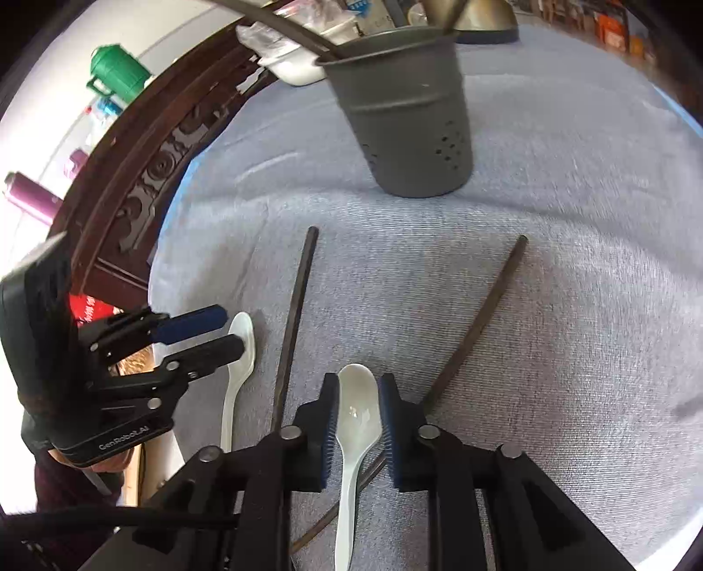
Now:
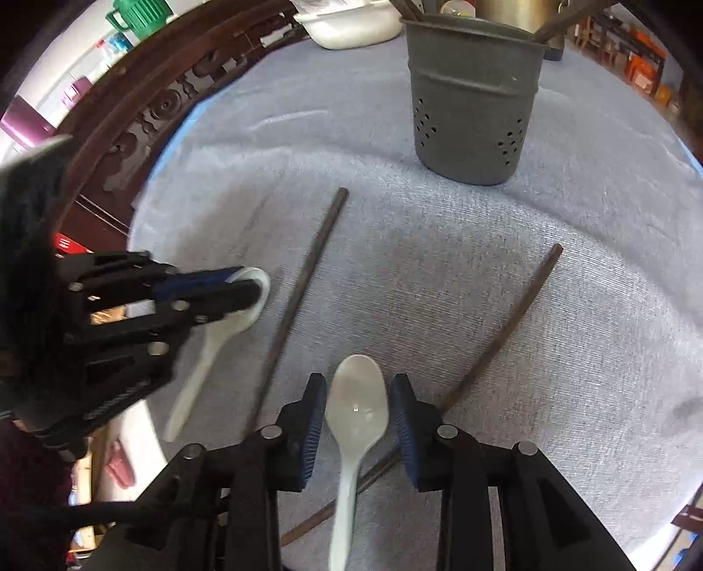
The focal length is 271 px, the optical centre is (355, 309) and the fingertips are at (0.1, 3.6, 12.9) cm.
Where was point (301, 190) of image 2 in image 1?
[280, 234]
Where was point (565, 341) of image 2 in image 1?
[543, 336]
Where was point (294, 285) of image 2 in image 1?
[285, 322]
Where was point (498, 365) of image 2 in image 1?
[468, 371]
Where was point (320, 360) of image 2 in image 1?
[308, 385]
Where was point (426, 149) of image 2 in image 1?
[375, 175]
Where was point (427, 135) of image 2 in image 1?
[372, 162]
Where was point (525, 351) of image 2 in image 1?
[497, 353]
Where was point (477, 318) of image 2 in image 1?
[442, 328]
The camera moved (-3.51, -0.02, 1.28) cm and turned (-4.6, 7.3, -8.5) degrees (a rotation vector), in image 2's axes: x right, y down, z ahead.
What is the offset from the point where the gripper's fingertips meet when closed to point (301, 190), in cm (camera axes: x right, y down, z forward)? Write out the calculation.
In image 1: (280, 234)
Lens distortion: small
Without the rotation = (280, 234) rotated by (4.6, -7.3, 8.5) degrees = (253, 192)
Parallax in x = 253 - 301 = -48 px
Pixels from centre = 253 - 355 = -102 px
Depth = (focal length * move right - pixels from centre * move ahead) / parallax = (271 * (-3.51) - (-102) * 1.28) / (-48) = (-951.21 - (-130.56)) / (-48) = -820.65 / (-48) = 17.1 cm
Right of the camera: about -3.7 cm
Down from the camera: about -8.2 cm
Offset = (right, down, depth) - fingertips = (-3.7, -8.2, 17.1) - (0.1, 3.6, 12.9) = (-3.8, -11.8, 4.2) cm
Between the fingers? no
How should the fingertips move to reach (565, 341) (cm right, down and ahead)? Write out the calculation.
In image 1: (543, 336)
Lens distortion: too large to triangulate
Depth by eye: about 11.0 cm
Right of the camera: about 11.1 cm
Down from the camera: about 1.7 cm
Offset = (right, down, depth) - fingertips = (11.1, 1.7, 11.0) - (0.1, 3.6, 12.9) = (11.0, -1.9, -1.9) cm
Between the fingers? no
